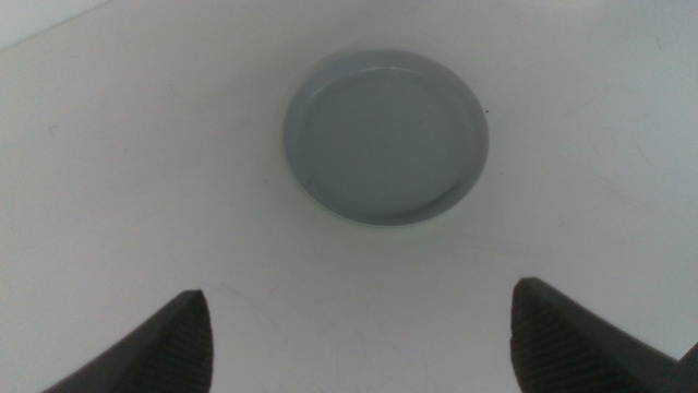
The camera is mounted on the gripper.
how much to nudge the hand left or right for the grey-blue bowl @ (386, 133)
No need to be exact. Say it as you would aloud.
right three centimetres
